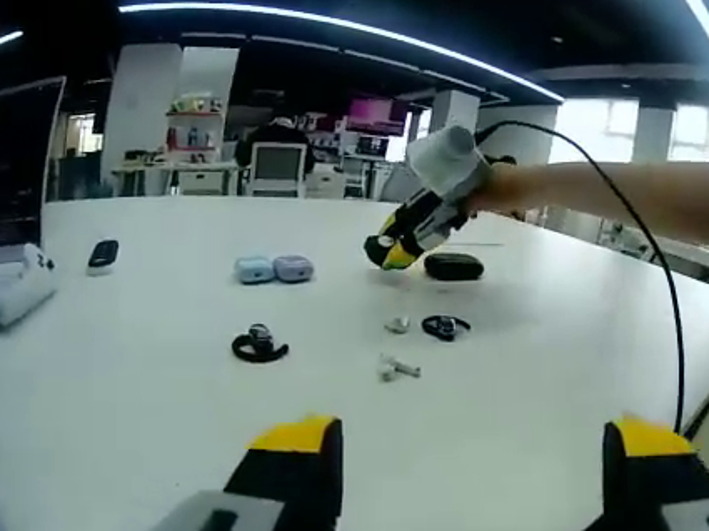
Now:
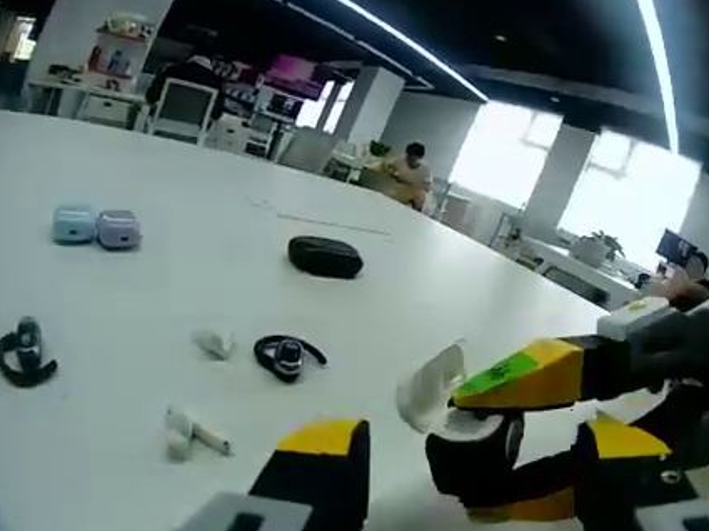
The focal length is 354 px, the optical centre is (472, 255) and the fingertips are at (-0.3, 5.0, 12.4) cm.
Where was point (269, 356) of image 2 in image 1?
[433, 327]
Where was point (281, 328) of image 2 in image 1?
[436, 311]
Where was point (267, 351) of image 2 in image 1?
[431, 324]
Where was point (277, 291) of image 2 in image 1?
[426, 292]
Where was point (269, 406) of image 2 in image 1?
[440, 352]
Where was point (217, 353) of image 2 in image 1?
[398, 330]
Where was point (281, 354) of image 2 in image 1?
[441, 325]
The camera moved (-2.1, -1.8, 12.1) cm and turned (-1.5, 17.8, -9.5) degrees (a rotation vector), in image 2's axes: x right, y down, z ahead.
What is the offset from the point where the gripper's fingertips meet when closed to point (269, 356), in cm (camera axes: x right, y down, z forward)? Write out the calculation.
In image 1: (433, 327)
Lens distortion: too large to triangulate
Depth by eye: about 18.4 cm
Right of the camera: about -12.4 cm
Down from the camera: about 6.1 cm
From the fingertips = (right, down, depth) - fingertips = (-12.4, 6.1, 18.4) - (-0.3, 5.0, 12.4) = (-12.1, 1.1, 6.0) cm
Would closing now pinch that exact spot? no
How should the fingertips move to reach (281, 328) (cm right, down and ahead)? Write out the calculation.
In image 1: (436, 311)
Lens distortion: too large to triangulate
Depth by eye: about 22.8 cm
Right of the camera: about -14.0 cm
Down from the camera: about 5.3 cm
From the fingertips = (right, down, depth) - fingertips = (-14.0, 5.3, 22.8) - (-0.3, 5.0, 12.4) = (-13.7, 0.3, 10.4) cm
Would closing now pinch that exact spot? no
